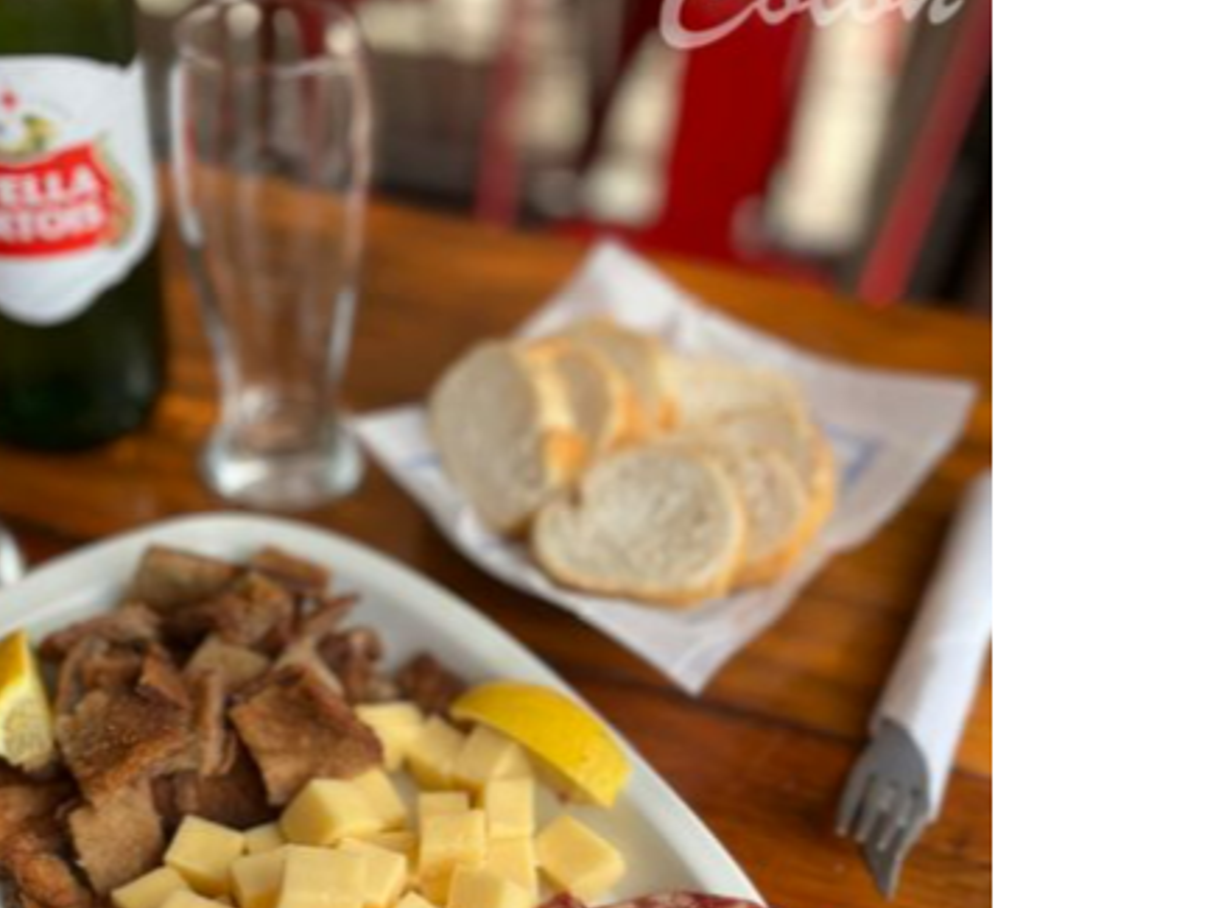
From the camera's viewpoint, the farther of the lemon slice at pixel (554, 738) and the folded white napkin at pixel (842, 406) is the folded white napkin.
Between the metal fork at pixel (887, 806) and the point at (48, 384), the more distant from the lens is the point at (48, 384).
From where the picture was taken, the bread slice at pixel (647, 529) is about 57.8 cm away.
